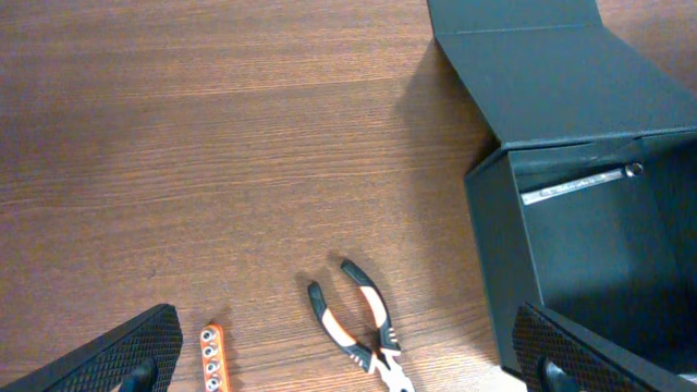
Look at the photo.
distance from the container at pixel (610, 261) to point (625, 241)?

I'd say 1.1 in.

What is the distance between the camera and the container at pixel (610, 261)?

Somewhere near 13.5 in.

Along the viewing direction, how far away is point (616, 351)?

Roughly 2.6 in from the viewpoint.

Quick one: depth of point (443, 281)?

Estimated at 13.0 in.

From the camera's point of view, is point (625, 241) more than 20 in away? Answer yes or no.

no

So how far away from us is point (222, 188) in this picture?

13.4 in, roughly.

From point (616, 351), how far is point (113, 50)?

I get 18.2 in.

